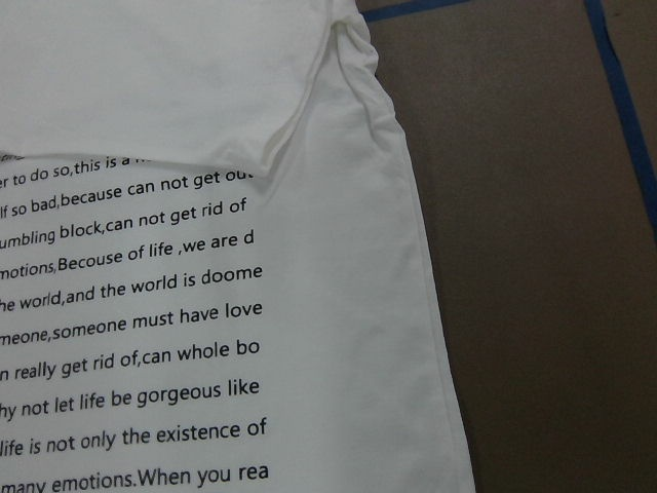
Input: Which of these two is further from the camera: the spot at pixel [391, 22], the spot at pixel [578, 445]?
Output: spot at pixel [391, 22]
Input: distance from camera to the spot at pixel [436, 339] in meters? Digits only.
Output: 0.26
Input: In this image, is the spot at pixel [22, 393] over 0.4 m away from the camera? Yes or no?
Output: no
